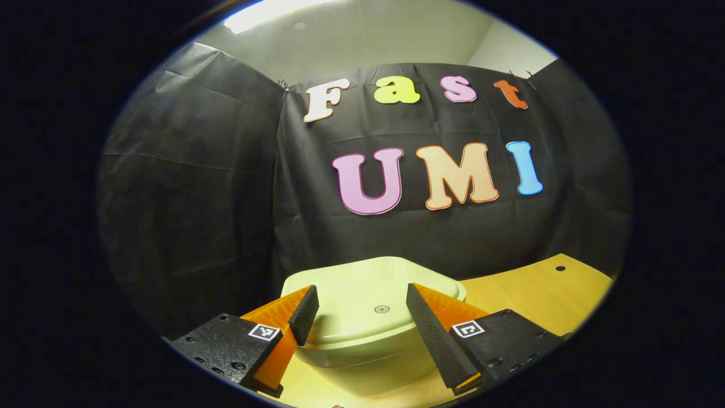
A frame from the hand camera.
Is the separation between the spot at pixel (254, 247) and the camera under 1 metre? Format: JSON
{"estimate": true}

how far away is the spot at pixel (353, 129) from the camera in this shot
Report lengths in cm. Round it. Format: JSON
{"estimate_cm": 72}

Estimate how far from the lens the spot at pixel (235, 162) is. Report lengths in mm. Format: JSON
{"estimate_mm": 561}

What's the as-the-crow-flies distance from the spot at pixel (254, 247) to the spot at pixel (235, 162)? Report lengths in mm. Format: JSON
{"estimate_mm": 404}

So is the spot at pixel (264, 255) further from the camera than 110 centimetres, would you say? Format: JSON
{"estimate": false}

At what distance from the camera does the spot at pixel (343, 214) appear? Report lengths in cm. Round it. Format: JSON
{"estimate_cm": 72}

